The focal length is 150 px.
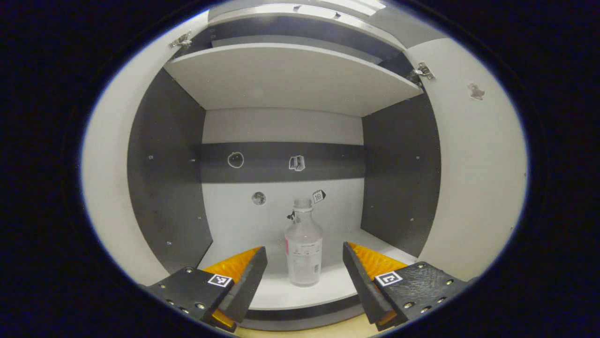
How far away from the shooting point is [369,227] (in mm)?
437

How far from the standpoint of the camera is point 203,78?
193 mm

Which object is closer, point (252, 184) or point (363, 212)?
point (252, 184)

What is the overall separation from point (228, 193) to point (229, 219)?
0.088m

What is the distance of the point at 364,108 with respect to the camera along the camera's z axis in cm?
38.7

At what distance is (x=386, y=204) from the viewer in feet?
1.222

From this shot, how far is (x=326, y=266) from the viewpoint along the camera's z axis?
0.278 metres

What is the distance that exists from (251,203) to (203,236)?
0.180m

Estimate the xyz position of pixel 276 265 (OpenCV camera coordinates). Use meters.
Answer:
(-0.057, 0.251, 0.285)

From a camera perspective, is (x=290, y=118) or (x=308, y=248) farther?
(x=290, y=118)

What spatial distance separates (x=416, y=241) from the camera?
0.241 meters

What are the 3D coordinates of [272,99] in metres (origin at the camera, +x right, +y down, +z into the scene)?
(-0.073, -0.213, 0.345)

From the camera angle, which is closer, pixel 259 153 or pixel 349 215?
pixel 259 153

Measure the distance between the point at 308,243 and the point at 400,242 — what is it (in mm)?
289

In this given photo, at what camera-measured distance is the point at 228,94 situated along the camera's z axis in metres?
0.284

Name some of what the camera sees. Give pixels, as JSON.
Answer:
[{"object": "clear plastic bottle", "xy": [303, 249]}]

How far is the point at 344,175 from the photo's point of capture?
45.1cm

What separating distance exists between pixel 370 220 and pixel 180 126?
60.2cm
